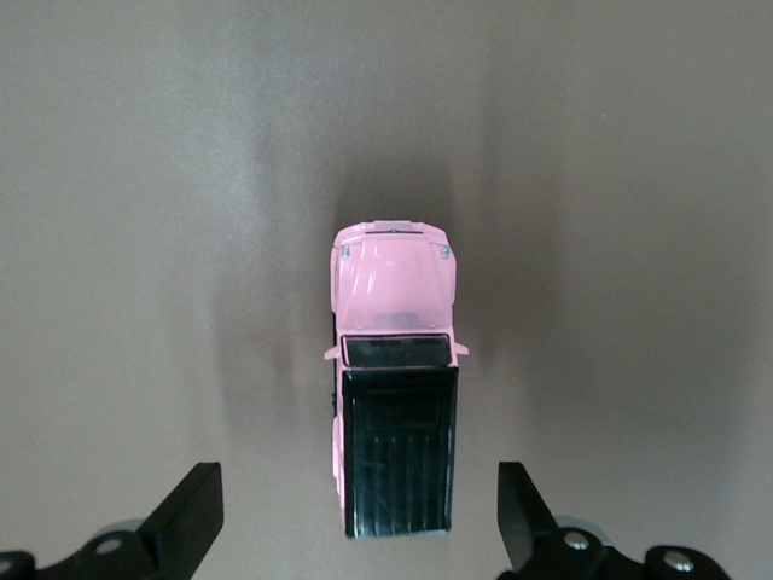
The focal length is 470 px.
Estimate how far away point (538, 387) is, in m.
0.218
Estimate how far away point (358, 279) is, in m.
0.156
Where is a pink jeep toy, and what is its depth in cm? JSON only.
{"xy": [395, 351], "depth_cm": 15.1}
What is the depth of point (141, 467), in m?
0.205
